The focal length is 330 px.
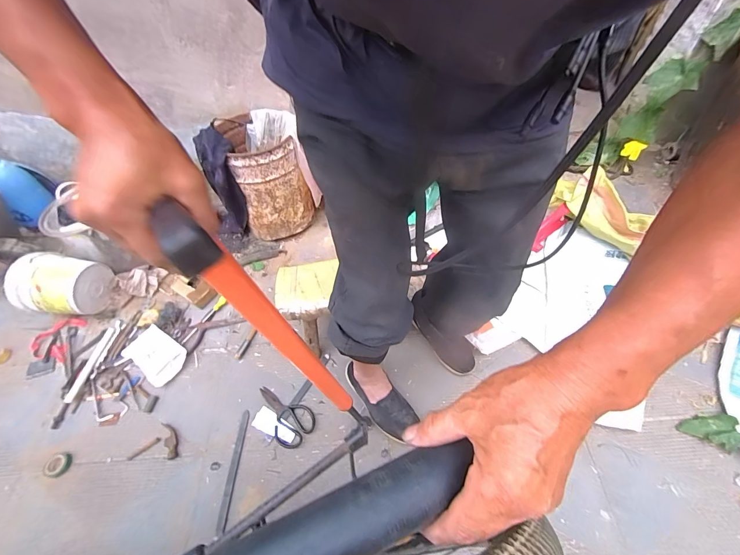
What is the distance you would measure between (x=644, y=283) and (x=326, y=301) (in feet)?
2.292

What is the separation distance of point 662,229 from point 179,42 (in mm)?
1350

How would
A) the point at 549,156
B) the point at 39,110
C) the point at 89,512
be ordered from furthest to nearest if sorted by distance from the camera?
the point at 39,110 → the point at 89,512 → the point at 549,156

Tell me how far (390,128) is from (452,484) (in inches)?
13.09

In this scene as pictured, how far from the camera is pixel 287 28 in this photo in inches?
13.06

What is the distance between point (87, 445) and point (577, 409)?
1159 millimetres

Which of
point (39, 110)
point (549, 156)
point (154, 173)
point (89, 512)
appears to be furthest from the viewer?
point (39, 110)

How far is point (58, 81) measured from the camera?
8.14 inches

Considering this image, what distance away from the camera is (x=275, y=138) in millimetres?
1220

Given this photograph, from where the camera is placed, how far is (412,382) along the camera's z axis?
3.089 feet

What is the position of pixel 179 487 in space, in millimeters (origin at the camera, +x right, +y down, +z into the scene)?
(-467, 513, 805)

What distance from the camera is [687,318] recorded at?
0.183 metres

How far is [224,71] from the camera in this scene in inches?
43.98

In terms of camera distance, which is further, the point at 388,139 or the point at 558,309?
the point at 558,309

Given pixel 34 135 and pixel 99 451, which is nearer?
pixel 99 451

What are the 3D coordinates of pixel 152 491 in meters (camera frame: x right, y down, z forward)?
(-0.532, 0.524, 0.807)

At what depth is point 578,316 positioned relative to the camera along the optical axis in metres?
1.029

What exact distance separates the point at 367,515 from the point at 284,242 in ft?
3.867

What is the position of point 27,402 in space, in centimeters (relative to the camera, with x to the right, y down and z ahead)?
(-97.8, 35.5, 93.9)

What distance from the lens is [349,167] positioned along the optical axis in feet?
1.335

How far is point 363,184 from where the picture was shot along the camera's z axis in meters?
0.421

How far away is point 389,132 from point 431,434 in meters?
0.301

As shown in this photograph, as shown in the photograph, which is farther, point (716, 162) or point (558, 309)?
point (558, 309)
